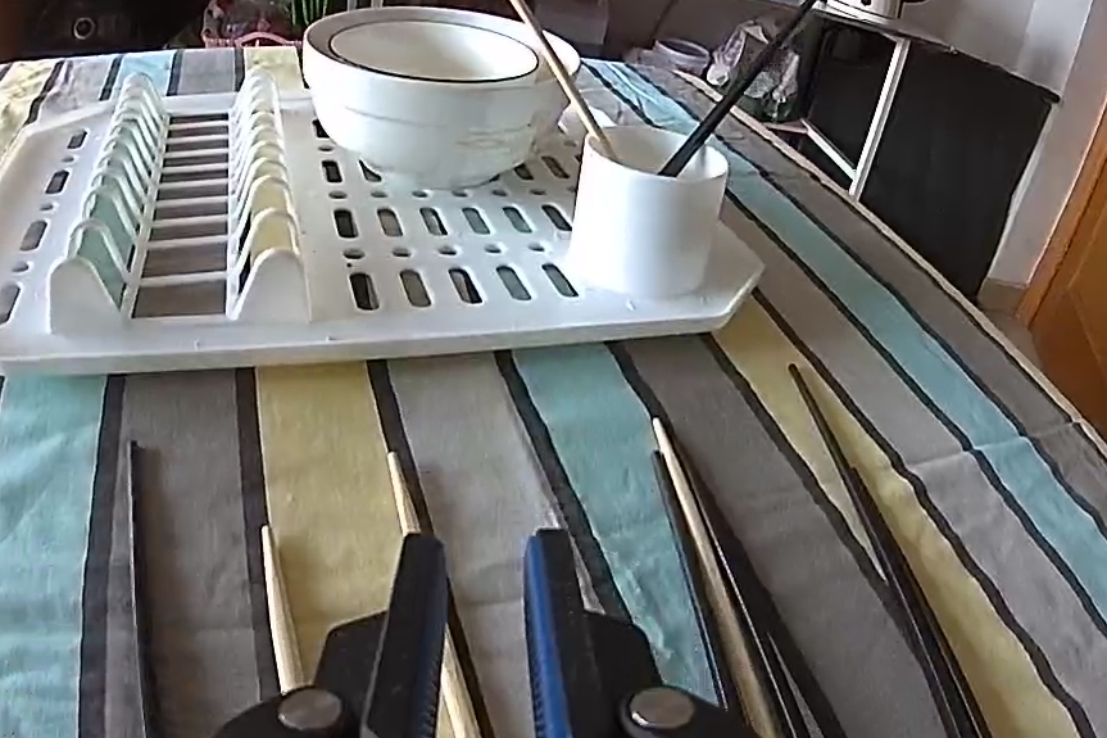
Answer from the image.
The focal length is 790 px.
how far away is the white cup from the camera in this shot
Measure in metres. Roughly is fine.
0.33 meters.
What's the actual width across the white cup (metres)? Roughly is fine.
0.06 meters.
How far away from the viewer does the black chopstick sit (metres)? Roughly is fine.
0.21 meters.
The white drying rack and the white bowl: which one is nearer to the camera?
The white drying rack.
